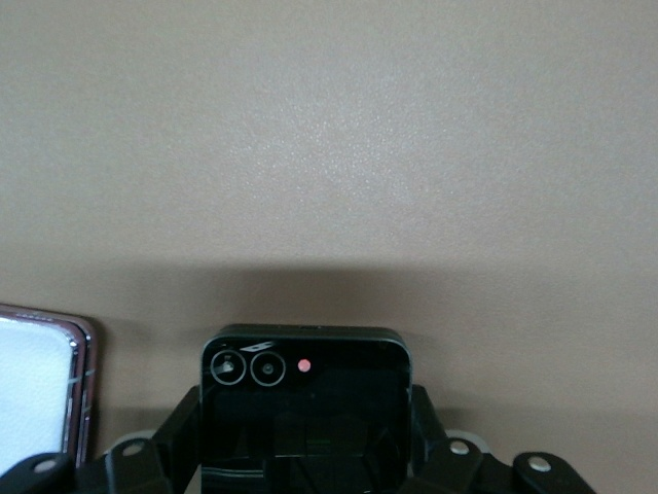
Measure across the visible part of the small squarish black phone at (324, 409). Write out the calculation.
True size ≈ 6.8 cm
Edges: (202, 409), (409, 409)
Size in the image = 409 − 202 = 207 px
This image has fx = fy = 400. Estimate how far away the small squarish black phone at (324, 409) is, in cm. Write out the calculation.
Distance = focal length × true size / size in the image = 400 × 6.8 / 207 = 13.1 cm
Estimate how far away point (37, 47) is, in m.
0.138
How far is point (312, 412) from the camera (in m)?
0.130
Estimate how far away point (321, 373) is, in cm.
13.0
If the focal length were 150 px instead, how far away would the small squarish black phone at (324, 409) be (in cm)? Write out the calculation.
Distance = focal length × true size / size in the image = 150 × 6.8 / 207 = 4.9 cm
